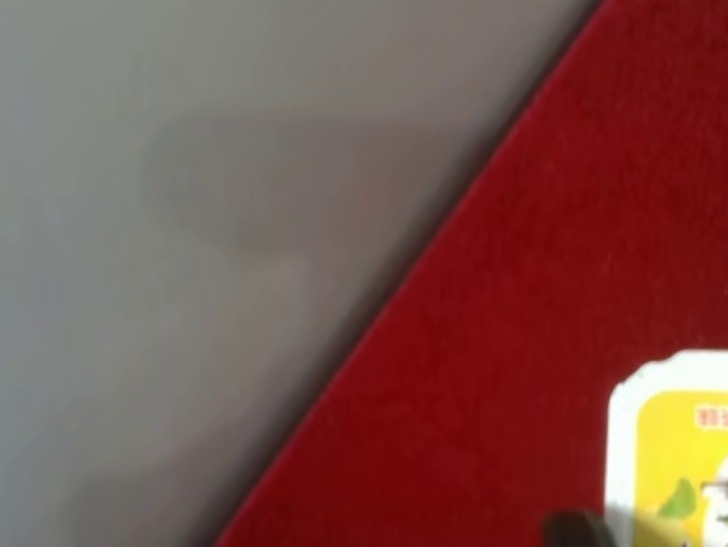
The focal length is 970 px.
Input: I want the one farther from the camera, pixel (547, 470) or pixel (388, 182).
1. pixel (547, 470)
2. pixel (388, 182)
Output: 2.
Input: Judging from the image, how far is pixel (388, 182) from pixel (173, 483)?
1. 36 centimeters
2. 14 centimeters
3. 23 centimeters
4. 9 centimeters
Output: 4.
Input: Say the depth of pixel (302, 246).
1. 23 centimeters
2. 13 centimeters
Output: 1.
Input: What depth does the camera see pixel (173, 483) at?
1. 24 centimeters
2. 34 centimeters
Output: 1.
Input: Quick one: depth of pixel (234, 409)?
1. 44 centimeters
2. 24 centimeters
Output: 2.
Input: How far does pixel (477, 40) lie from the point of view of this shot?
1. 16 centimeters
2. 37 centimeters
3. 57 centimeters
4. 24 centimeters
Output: 4.
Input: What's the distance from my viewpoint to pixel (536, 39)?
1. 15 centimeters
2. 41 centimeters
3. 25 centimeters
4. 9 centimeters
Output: 3.
